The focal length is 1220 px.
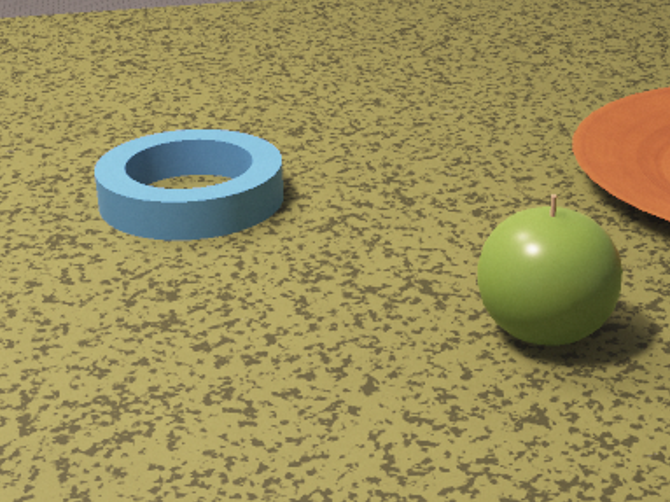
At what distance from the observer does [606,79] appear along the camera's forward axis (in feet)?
3.02

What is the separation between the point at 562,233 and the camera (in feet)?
1.81

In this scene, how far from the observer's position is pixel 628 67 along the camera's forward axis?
0.95 m

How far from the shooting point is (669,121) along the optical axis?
815 mm

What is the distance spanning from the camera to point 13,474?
0.50 metres

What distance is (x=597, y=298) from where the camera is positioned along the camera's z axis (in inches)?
21.69

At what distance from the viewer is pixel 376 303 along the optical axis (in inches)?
24.52

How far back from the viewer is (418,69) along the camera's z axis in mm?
953

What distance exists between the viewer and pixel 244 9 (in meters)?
1.11
